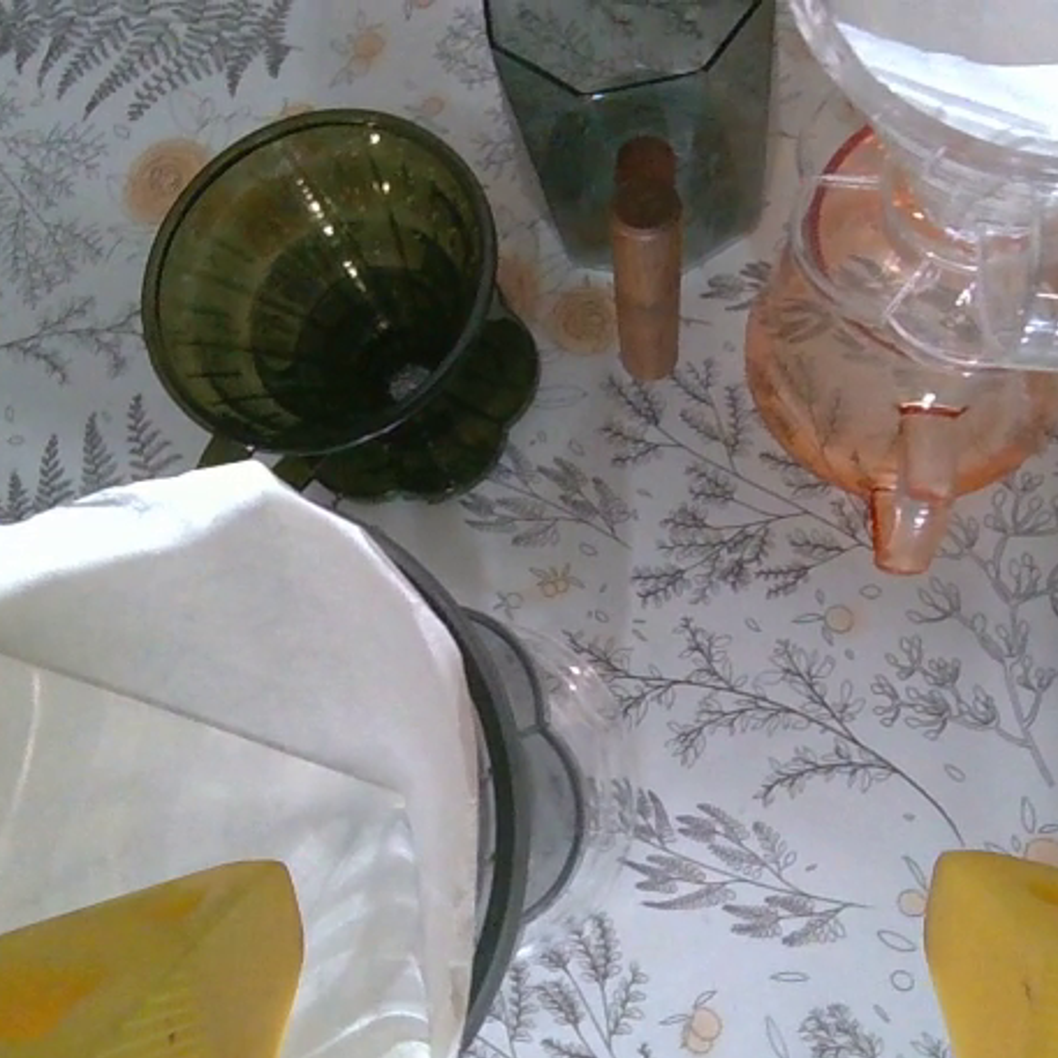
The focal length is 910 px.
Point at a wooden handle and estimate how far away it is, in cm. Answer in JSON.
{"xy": [644, 255], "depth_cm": 23.8}
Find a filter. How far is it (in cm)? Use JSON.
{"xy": [156, 672], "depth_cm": 14.8}
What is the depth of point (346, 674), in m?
0.14
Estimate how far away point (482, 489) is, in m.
0.32
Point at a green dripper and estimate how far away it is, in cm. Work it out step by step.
Location: (329, 278)
Edge pixels: (269, 126), (388, 493)
Apparent size = √((388 − 269)² + (493 − 126)²) = 386 px
True size ≈ 12.0 cm
Depth = focal length × true size / apparent size = 910 × 12.0 / 386 = 28.3 cm
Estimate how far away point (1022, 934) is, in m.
0.07
